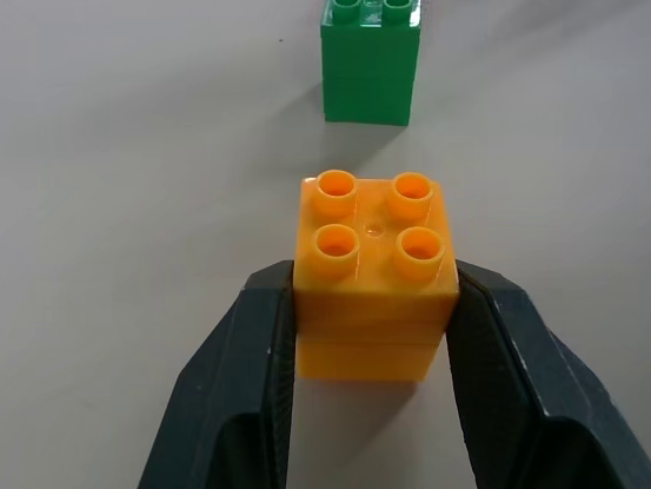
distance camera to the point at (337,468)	9.5 centimeters
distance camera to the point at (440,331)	9.4 centimeters
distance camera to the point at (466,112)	17.9 centimeters
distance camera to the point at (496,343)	6.9 centimeters
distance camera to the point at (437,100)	18.4 centimeters
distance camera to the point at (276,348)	6.9 centimeters
